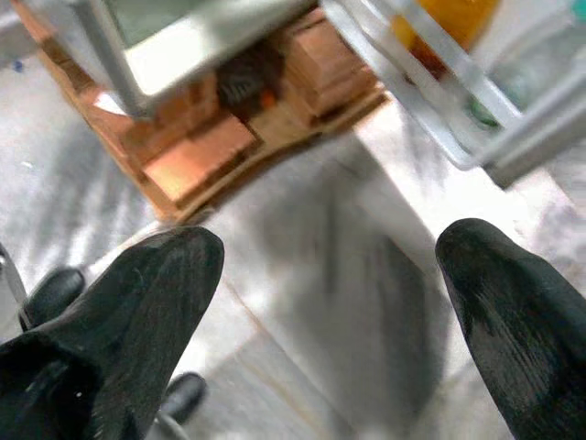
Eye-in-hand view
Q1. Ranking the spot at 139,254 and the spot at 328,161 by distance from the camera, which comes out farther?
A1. Looks like the spot at 328,161.

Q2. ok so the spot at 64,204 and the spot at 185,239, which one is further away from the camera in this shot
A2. That would be the spot at 64,204.

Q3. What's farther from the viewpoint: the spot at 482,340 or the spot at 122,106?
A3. Farther: the spot at 122,106

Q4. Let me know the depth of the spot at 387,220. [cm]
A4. It's about 74.6 centimetres away.

